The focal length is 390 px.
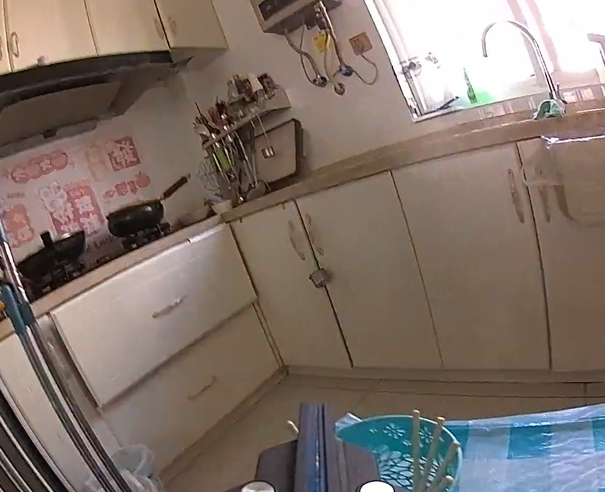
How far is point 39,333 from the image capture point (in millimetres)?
525

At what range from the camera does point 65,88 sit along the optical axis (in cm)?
123.1

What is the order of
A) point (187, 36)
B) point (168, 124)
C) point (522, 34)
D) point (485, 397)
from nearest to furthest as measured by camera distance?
1. point (485, 397)
2. point (522, 34)
3. point (187, 36)
4. point (168, 124)

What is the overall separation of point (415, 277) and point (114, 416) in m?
1.033

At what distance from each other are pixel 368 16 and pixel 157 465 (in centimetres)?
192.3

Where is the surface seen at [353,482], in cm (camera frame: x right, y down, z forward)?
(1.2, 5.7, 8.1)

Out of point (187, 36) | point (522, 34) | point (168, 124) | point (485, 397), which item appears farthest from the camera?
point (168, 124)

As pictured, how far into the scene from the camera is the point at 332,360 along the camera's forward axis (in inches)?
57.36

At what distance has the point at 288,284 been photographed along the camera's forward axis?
4.732 feet

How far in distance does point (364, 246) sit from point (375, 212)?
119 mm

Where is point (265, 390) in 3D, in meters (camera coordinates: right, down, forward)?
(-0.160, 0.606, 1.557)

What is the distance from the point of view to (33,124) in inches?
52.36

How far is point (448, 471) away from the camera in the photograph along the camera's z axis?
220mm

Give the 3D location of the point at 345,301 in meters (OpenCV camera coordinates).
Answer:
(0.148, 0.188, 1.318)

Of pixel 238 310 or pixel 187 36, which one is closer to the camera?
pixel 238 310

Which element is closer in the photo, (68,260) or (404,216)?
(404,216)

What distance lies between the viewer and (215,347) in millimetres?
1386

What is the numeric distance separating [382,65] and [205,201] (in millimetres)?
1162

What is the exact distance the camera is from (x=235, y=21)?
5.898 ft

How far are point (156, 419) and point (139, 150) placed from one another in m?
1.357

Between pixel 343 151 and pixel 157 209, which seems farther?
pixel 343 151

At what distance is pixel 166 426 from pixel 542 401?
1223 millimetres

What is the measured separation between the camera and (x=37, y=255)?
112.1 centimetres
